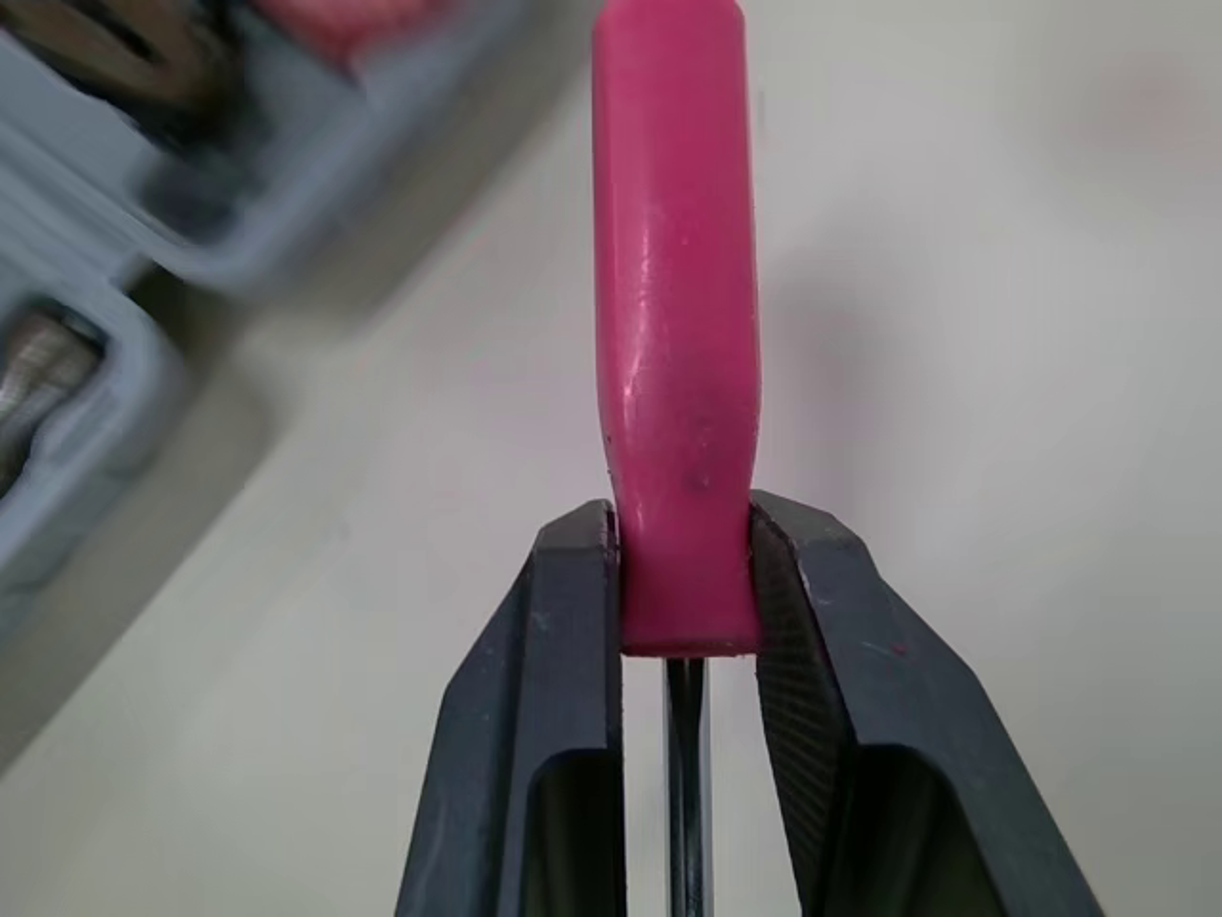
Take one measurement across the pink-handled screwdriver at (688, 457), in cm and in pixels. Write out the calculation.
Real size ≈ 1.7 cm
Opposite edges: (607, 460), (752, 455)
Apparent size = √((752 − 607)² + (460 − 455)²) = 145 px
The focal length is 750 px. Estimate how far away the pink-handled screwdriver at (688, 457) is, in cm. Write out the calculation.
Depth = focal length × real size ÷ apparent size = 750 × 1.7 ÷ 145 = 8.8 cm
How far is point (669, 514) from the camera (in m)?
0.09
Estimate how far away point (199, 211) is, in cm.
15.0
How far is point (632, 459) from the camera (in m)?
0.09
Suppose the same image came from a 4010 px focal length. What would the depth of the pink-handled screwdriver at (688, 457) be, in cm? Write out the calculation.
Depth = focal length × real size ÷ apparent size = 4010 × 1.7 ÷ 145 = 47.0 cm
